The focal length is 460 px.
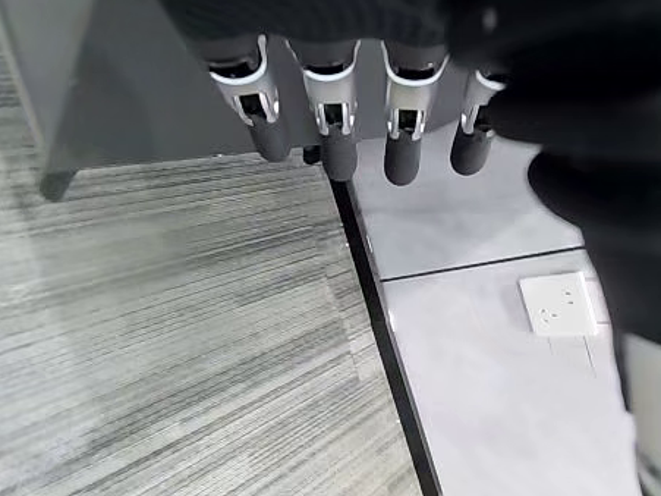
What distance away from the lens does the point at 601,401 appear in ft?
1.893

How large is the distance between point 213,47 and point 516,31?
0.069 meters

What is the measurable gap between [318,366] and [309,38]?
757 mm

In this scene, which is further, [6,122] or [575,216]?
[6,122]

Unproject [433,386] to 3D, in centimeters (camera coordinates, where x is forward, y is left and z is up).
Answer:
(81.4, -18.5, -24.9)

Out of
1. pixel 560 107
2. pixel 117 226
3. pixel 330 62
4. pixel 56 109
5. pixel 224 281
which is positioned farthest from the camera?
pixel 224 281

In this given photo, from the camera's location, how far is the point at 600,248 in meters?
0.076

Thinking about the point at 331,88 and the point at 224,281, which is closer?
the point at 331,88

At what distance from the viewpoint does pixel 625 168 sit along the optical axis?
0.064 metres

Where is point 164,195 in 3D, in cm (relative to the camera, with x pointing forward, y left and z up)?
(70.2, 23.8, 7.7)

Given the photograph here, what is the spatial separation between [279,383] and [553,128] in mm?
742

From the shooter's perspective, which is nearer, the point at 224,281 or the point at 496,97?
the point at 496,97

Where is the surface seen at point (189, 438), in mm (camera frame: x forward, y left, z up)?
(670, 192, -263)

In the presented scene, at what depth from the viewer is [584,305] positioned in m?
0.569

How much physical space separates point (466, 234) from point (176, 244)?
43.4 centimetres

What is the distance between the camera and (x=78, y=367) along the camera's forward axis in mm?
608

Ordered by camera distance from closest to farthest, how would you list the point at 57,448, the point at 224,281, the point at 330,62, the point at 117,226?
the point at 330,62, the point at 57,448, the point at 117,226, the point at 224,281

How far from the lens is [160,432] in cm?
65.0

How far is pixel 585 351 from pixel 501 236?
0.189m

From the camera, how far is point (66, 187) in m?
0.630

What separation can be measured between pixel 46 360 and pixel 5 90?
33.2 cm

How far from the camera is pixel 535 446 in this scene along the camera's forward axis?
2.205 ft

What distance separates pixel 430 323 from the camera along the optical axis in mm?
790
